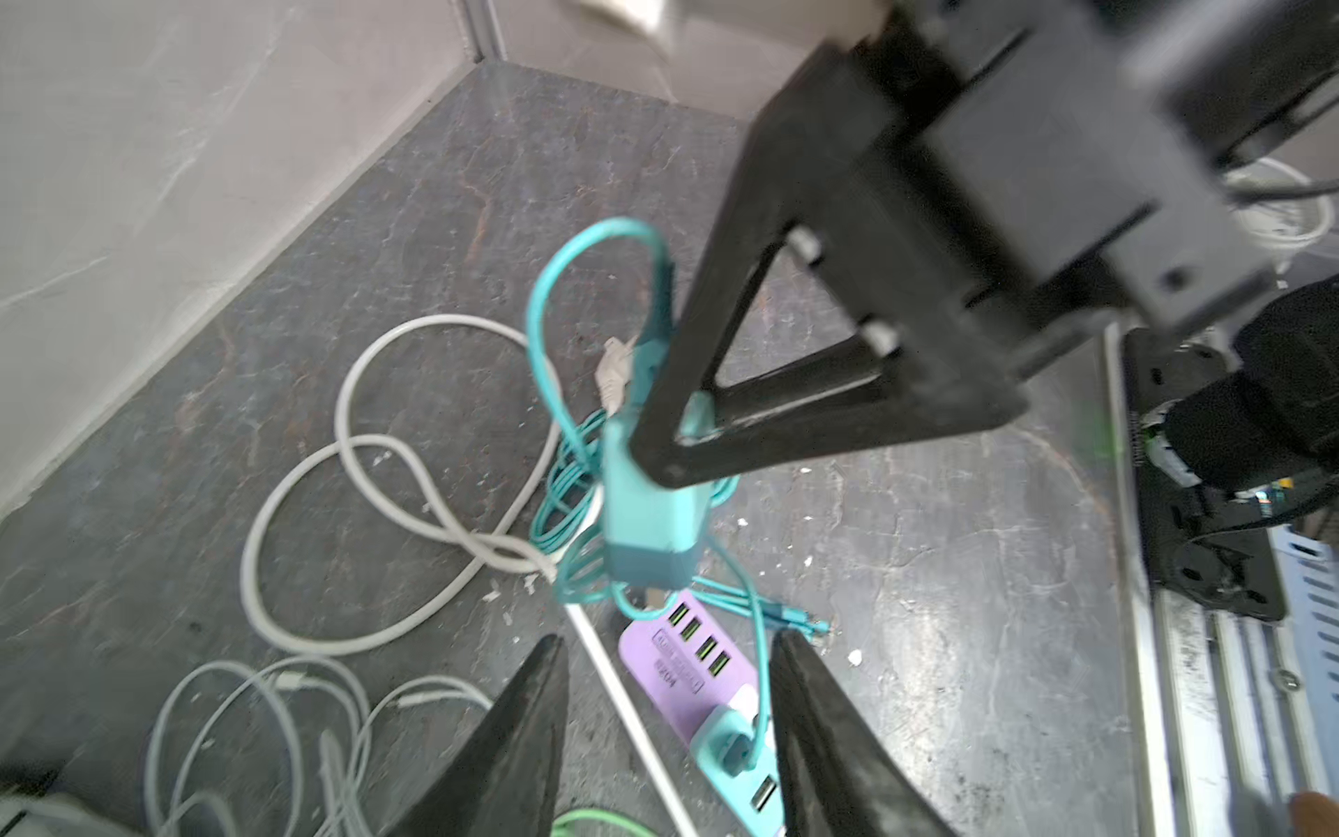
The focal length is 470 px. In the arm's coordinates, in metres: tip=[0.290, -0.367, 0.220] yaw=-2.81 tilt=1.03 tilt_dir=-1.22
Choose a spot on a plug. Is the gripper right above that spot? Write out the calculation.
Plug: pixel (649, 522)
Spot straight below the gripper: (676, 694)
Error right in the picture: about -0.004 m
Error up in the picture: about 0.033 m
Picture right, in the arm's axes = (cos(yaw), sin(yaw)) = (cos(-2.81), sin(-2.81)) = (-0.946, -0.326)
Picture up, in the arm's axes = (-sin(yaw), cos(yaw)) = (0.326, -0.946)
Move = error right * picture right + error up * picture up = -0.004 * (-0.946, -0.326) + 0.033 * (0.326, -0.946) = (0.015, -0.030) m
Target = tip + move = (0.290, -0.367) + (0.015, -0.030) = (0.305, -0.397) m
Distance to move = sqrt(0.015^2 + (-0.030)^2) = 0.034 m
Lined up (within 0.02 m)? 0.034 >= 0.02, so no
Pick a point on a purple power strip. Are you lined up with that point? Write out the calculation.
Purple power strip: pixel (689, 651)
Spot straight below the gripper: (676, 694)
Error right in the picture: about 0.007 m
Error up in the picture: about 0.019 m
Picture right, in the arm's axes = (cos(yaw), sin(yaw)) = (cos(-2.81), sin(-2.81)) = (-0.946, -0.326)
Picture up, in the arm's axes = (-sin(yaw), cos(yaw)) = (0.326, -0.946)
Move = error right * picture right + error up * picture up = 0.007 * (-0.946, -0.326) + 0.019 * (0.326, -0.946) = (0.000, -0.020) m
Target = tip + move = (0.290, -0.367) + (0.000, -0.020) = (0.290, -0.387) m
Distance to move = sqrt(0.000^2 + (-0.020)^2) = 0.02000 m
Lined up (within 0.02 m)? 0.02000 >= 0.02, so no
